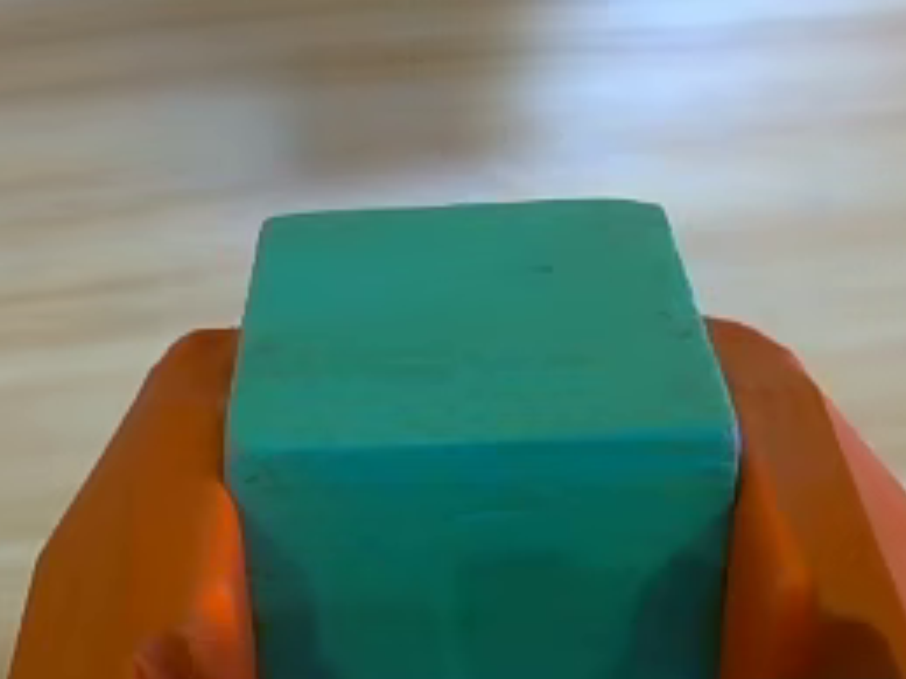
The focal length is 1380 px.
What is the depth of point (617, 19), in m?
0.186
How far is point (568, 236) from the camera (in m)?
0.133
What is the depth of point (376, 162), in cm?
19.4
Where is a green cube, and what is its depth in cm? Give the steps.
Pixel: (473, 449)
Endpoints: (229, 481), (735, 458)
Apparent span = √((735 − 229)² + (481 − 458)²) = 507 px
Real span ≈ 4.0 cm
Depth = focal length × real span / apparent span = 1380 × 4.0 / 507 = 10.9 cm
